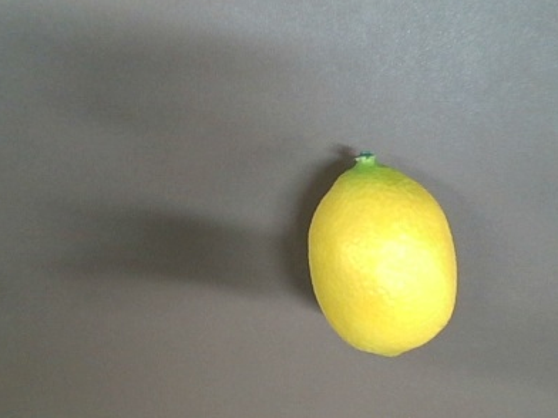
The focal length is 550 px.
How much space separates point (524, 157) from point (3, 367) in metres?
0.299

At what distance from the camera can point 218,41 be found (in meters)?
0.254

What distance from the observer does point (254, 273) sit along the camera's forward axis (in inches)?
11.24

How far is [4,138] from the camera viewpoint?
266 millimetres

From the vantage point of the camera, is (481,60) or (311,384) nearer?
(481,60)

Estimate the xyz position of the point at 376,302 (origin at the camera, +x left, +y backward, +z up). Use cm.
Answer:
(-3.9, -22.2, -3.8)

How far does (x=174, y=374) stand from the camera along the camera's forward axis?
0.993 ft

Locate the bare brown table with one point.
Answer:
(86, 100)

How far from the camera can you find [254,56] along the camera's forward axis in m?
0.255

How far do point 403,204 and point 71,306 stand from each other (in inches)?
7.23

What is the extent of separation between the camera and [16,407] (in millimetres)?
310

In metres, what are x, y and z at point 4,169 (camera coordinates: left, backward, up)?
(0.137, -0.271, 0.020)

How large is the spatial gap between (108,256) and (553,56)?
0.769ft

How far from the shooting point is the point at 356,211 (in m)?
0.223

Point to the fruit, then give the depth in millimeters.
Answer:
(383, 259), 218 millimeters

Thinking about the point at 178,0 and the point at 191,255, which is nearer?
the point at 178,0

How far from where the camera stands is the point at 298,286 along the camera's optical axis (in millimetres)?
288

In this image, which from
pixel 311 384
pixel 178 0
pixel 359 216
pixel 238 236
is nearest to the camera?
pixel 359 216

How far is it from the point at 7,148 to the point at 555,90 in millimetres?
263
